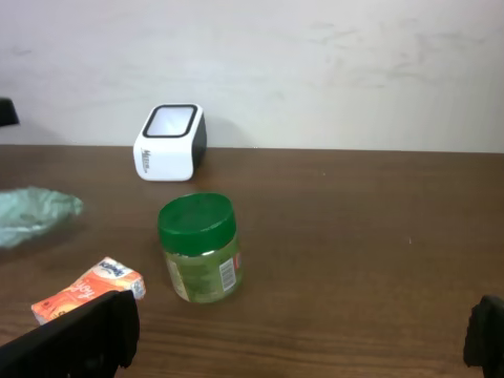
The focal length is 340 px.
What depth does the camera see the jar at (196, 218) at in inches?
around 11.4 inches

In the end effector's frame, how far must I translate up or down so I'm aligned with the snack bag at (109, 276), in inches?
5.1 inches down

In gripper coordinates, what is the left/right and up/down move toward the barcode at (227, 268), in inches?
2.5 inches to the left and 4.7 inches down

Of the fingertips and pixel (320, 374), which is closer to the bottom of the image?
pixel (320, 374)

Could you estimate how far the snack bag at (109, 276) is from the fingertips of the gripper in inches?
around 10.8 inches

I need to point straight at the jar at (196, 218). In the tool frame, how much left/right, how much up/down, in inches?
3.4 inches to the left and 2.9 inches down

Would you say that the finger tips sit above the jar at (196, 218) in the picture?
no

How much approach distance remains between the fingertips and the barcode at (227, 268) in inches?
around 6.9 inches

